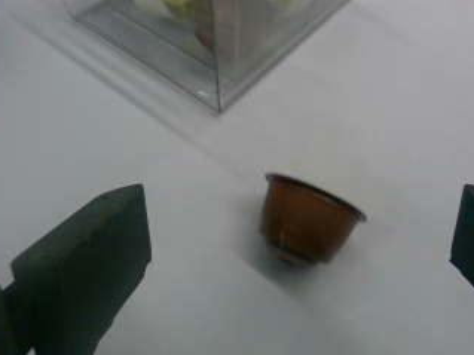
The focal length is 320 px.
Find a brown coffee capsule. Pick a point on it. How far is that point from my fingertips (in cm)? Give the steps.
Where the fingertips would meet: at (296, 201), depth ≈ 11.2 cm
Brown coffee capsule: at (306, 220), depth ≈ 14.1 cm
Ahead = object depth − fingertip depth = 14.1 − 11.2 = 2.9 cm
Right of the fingertips ≈ 0.7 cm
Down from the fingertips ≈ 1.1 cm
Distance = √(ahead² + right² + down²) = √(2.9² + 0.7² + 1.1²) = 3.2 cm
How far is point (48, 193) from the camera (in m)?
0.18
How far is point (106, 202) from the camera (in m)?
0.08
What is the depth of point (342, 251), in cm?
17.8
